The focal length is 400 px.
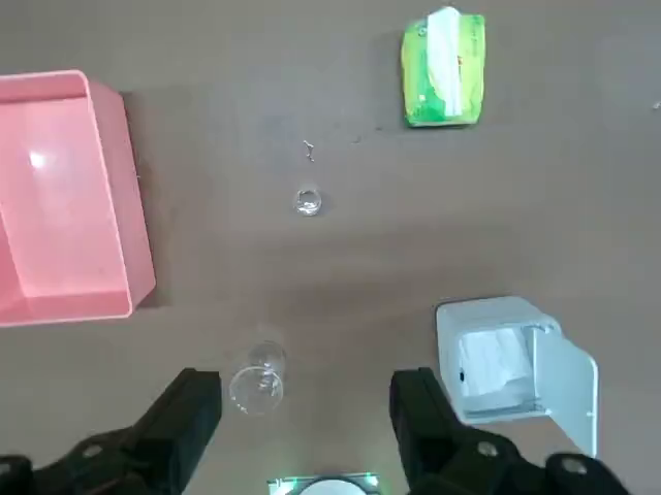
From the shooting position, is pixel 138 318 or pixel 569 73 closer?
pixel 569 73

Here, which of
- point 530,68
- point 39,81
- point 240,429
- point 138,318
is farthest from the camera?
point 240,429

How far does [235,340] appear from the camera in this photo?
667mm

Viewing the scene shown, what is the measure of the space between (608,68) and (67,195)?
82.8cm

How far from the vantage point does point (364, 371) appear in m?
0.681

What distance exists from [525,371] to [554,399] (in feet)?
0.206

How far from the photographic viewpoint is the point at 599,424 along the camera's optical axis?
706 millimetres

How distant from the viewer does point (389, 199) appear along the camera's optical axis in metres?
0.616

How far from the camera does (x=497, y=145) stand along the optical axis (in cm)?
59.8

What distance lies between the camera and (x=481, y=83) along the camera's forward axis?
0.537 meters

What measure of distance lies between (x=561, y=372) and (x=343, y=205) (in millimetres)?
375

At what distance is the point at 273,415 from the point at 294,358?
0.117 meters

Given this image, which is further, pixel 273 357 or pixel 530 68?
pixel 273 357

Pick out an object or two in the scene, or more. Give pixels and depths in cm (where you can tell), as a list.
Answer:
- green tissue pack [442,69]: 51.6 cm
- pink waste liquid container [126,197]: 55.7 cm
- bin [494,362]: 62.0 cm
- larger clear glass beaker [256,383]

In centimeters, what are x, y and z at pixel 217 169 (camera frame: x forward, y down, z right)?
(60.5, -12.5, -17.6)

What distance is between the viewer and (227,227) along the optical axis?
624mm

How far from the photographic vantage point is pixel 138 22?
558 millimetres

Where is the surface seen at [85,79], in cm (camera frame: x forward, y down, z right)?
(47.9, -20.9, -30.1)
